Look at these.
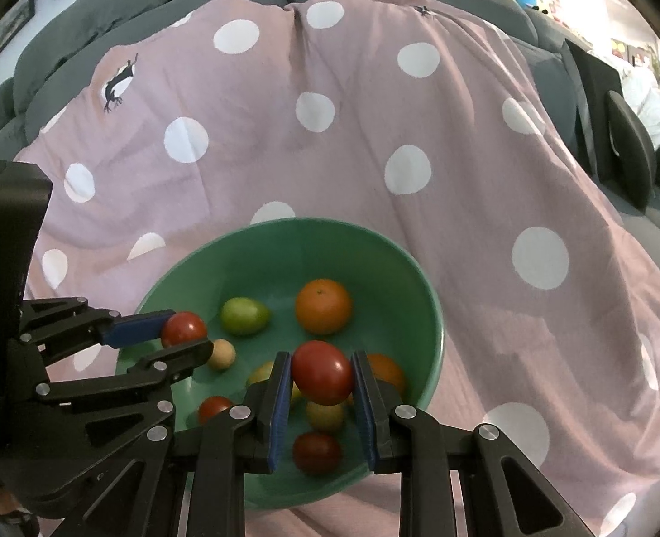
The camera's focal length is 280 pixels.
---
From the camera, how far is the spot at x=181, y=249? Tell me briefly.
Estimated at 34.1 centimeters.
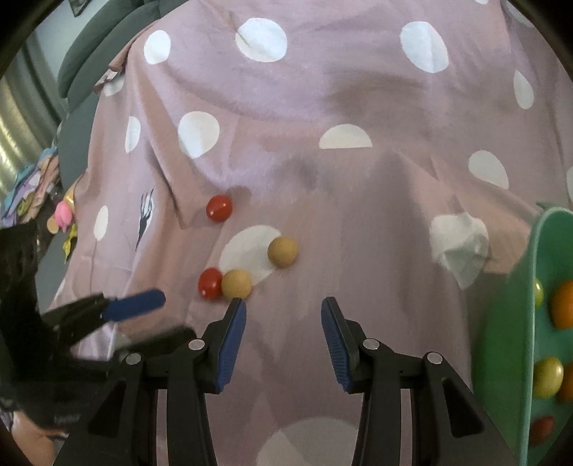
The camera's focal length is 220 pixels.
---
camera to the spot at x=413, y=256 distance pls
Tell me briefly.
It's 14.1 centimeters away.
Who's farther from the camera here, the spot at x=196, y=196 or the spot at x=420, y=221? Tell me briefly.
My answer is the spot at x=196, y=196.
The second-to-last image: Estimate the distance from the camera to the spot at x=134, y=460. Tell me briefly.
4.6 centimeters, roughly.
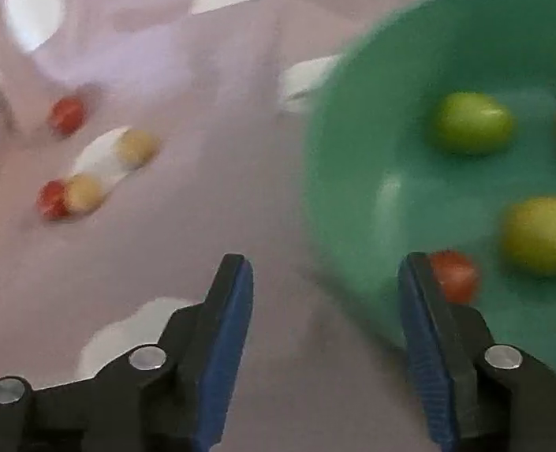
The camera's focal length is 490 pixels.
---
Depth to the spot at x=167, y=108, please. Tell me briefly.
Somewhere near 36.1 centimeters.
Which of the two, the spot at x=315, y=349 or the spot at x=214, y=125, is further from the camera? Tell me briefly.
The spot at x=214, y=125 is further away.
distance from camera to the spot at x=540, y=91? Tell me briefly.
The depth is 23.0 centimeters.
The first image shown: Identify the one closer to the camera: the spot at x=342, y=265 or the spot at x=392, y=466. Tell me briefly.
It looks like the spot at x=392, y=466 is nearer.
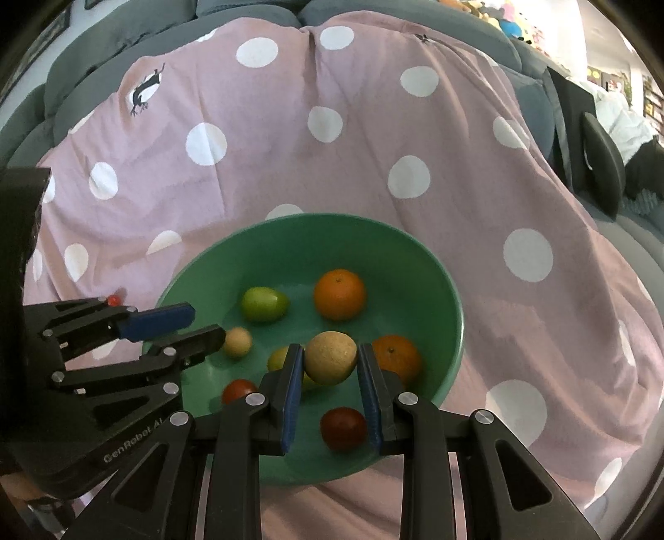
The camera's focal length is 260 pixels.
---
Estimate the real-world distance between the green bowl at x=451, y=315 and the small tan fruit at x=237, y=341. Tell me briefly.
About 16.4 centimeters apart.
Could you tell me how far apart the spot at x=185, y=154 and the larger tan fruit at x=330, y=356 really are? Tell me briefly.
Estimated: 37.8 centimeters.
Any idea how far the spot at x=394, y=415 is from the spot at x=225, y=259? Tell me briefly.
~19.1 centimeters
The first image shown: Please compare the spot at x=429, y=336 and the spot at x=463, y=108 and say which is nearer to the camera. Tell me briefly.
The spot at x=429, y=336 sits closer.
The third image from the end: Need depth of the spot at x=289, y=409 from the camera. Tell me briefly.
Somewhere near 11.3 centimeters.
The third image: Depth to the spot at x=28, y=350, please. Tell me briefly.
Looks like 24.6 centimeters.
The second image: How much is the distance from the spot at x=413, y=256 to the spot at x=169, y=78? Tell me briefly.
Roughly 38.4 centimeters in a straight line.
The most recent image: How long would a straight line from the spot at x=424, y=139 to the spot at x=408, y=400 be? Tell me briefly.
About 35.9 centimeters.
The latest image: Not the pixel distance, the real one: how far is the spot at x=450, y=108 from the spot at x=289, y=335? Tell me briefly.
~38.4 centimeters
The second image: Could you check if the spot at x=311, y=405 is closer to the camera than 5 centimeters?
No.
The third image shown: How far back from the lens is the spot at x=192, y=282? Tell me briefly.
24.9 centimeters, roughly.
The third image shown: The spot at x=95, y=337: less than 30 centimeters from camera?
Yes.
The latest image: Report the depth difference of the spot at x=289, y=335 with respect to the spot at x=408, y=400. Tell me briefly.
It's 14.5 centimeters deeper.
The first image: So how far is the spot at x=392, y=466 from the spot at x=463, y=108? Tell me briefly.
It comes to 38.2 centimeters.
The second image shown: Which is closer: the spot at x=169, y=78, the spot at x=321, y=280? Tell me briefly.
The spot at x=321, y=280 is in front.
